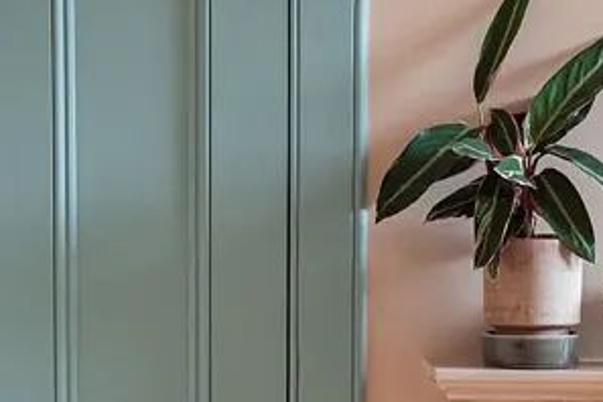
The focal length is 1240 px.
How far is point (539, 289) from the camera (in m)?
1.597
